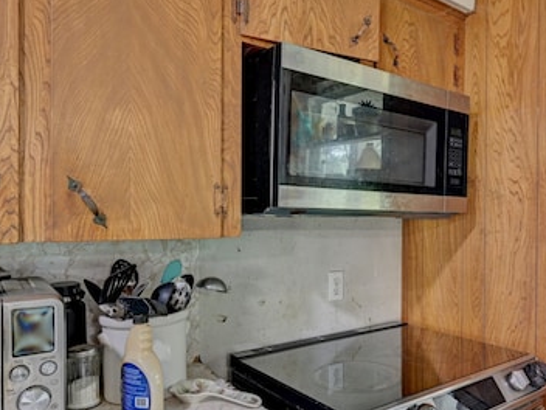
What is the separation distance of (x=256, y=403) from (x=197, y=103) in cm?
73

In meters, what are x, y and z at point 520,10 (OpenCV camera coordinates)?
(0.84, -0.67, 1.53)

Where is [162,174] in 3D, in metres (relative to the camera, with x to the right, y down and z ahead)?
(-0.24, -0.07, 1.15)

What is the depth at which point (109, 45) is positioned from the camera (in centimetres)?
110

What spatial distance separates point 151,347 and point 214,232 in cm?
30

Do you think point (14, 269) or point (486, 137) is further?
point (486, 137)

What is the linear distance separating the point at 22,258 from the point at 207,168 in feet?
1.70

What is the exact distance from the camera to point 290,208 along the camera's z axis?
1.20 meters

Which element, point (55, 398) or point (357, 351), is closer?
point (55, 398)

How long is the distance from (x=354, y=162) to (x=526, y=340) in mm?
876

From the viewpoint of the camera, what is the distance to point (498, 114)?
160 centimetres

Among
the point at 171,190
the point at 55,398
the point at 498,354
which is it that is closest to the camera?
the point at 55,398

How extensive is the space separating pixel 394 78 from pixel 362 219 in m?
0.66

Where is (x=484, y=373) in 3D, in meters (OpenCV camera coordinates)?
(0.60, 0.48, 1.27)

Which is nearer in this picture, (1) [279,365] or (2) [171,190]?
(2) [171,190]

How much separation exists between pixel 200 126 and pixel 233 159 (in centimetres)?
11

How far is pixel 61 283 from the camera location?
1322 millimetres

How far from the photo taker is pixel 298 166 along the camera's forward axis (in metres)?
1.20

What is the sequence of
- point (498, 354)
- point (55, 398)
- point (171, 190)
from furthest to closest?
point (498, 354) > point (171, 190) > point (55, 398)

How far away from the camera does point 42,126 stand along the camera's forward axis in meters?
1.05

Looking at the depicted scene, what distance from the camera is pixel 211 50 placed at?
3.99ft

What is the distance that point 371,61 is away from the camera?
4.80ft

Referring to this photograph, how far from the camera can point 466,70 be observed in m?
1.72
